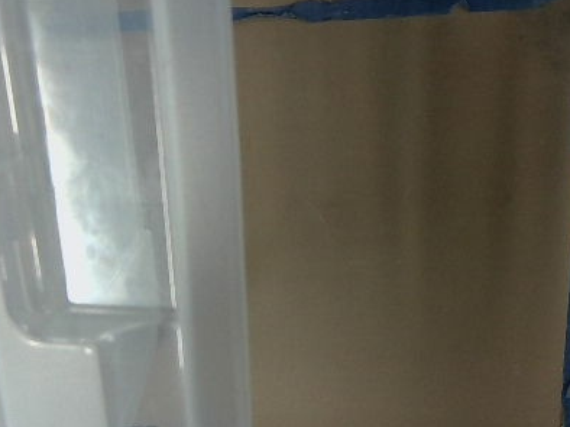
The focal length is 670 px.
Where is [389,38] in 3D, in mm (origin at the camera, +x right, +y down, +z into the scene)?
(47, -78, 295)

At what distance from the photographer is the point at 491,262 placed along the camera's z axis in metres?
0.328

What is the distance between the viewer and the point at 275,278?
1.126 feet

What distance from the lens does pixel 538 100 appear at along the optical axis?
11.71 inches

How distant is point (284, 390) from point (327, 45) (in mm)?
185

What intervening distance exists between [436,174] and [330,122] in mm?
56

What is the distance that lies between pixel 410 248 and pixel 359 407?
0.321ft

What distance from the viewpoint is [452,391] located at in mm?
356

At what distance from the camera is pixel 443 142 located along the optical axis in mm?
309

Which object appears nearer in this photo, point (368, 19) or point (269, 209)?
point (368, 19)

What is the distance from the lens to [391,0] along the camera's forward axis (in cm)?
28.9

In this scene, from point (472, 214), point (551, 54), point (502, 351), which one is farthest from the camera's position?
point (502, 351)

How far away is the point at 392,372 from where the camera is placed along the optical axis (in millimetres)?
356

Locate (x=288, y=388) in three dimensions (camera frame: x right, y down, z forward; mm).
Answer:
(2, 95, 366)

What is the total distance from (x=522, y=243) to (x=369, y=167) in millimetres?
85

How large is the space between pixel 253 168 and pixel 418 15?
104 millimetres

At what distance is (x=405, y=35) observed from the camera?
294 mm

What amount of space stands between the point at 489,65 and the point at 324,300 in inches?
5.55

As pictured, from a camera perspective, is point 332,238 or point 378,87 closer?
point 378,87

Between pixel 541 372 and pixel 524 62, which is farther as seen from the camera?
pixel 541 372

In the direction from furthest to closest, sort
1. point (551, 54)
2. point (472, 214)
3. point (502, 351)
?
point (502, 351) > point (472, 214) > point (551, 54)

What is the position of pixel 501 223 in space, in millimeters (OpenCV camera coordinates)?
(105, 5, 320)

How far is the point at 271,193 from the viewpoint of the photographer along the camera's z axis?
32.7 centimetres
